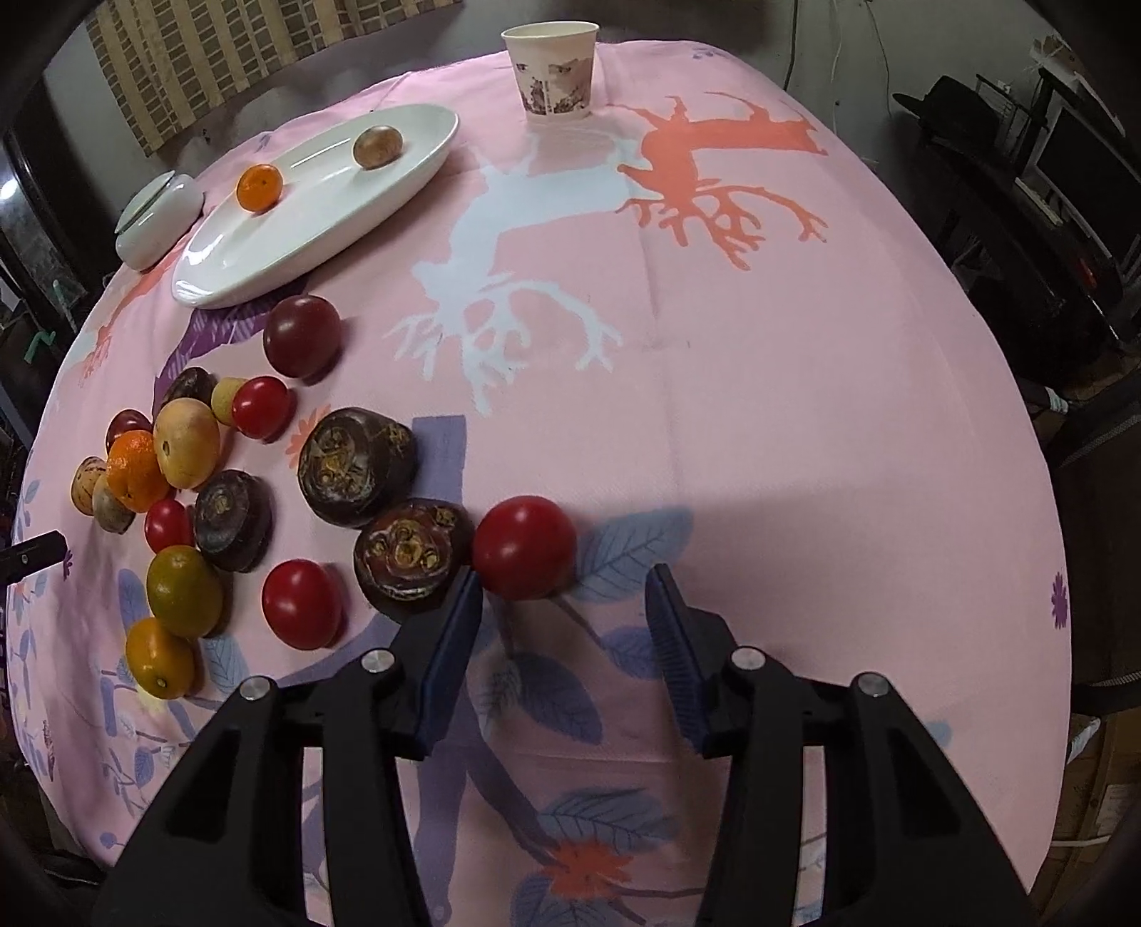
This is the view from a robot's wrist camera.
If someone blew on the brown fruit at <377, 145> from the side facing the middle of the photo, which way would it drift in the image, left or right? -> left
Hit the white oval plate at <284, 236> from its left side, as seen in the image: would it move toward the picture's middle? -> yes
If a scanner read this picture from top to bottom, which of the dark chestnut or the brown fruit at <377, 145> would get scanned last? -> the dark chestnut
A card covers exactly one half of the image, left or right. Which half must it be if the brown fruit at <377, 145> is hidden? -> left
